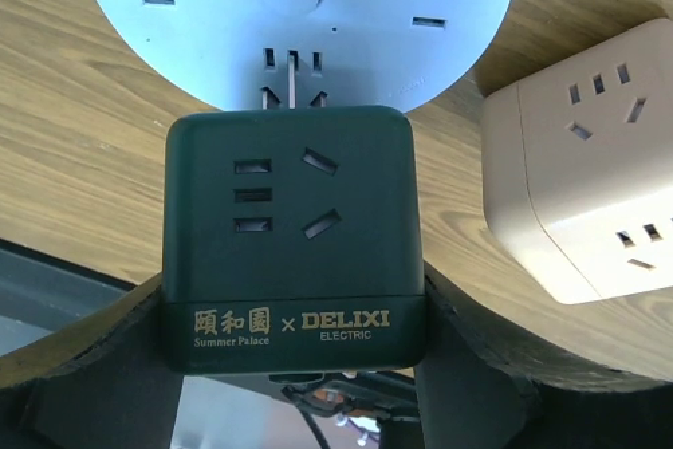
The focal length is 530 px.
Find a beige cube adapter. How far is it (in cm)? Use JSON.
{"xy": [612, 157], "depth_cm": 12.9}
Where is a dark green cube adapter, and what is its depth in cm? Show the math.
Pixel: (291, 232)
Edge pixels: (284, 110), (296, 373)
Size in pixels = sqrt((296 - 284)^2 + (373 - 110)^2) = 263 px
Actual size: about 5.7 cm
Depth = focal length * actual size / size in pixels = 530 * 5.7 / 263 = 11.5 cm
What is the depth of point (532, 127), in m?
0.149
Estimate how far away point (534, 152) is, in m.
0.144
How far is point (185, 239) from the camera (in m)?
0.113
